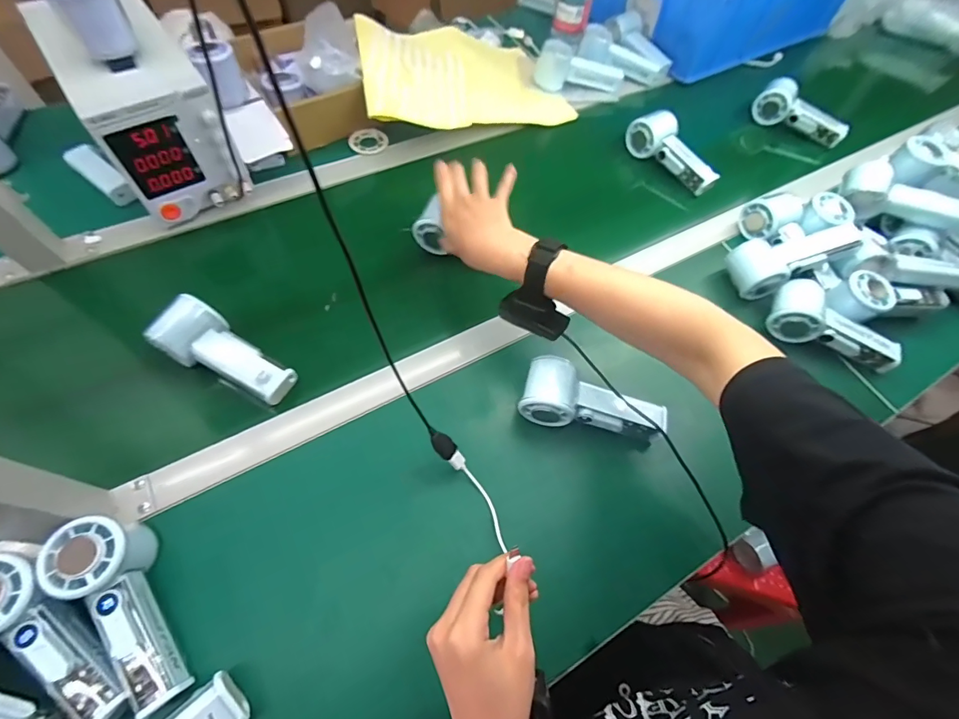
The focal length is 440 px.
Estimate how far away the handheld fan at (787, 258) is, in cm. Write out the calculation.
Edge pixels: (734, 286), (852, 224)
Real span ≈ 17.4 cm
Span in the image = √((852 − 734)² + (286 − 224)²) = 133 px
Distance from the camera = focal length × real span / span in the image = 440 × 17.4 / 133 = 57.6 cm
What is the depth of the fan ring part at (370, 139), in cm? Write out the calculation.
Edge pixels: (347, 144), (388, 138)
Real span ≈ 6.3 cm
Span in the image = √((388 − 347)² + (144 − 138)²) = 41 px
Distance from the camera = focal length × real span / span in the image = 440 × 6.3 / 41 = 67.6 cm
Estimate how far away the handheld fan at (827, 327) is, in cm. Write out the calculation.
Edge pixels: (771, 304), (901, 346)
Real span ≈ 16.5 cm
Span in the image = √((901 − 771)² + (346 − 304)²) = 137 px
Distance from the camera = focal length × real span / span in the image = 440 × 16.5 / 137 = 53.0 cm
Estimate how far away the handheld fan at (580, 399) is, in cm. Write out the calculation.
Edge pixels: (525, 383), (667, 428)
Real span ≈ 15.7 cm
Span in the image = √((667 − 525)² + (428 − 383)²) = 149 px
Distance from the camera = focal length × real span / span in the image = 440 × 15.7 / 149 = 46.4 cm
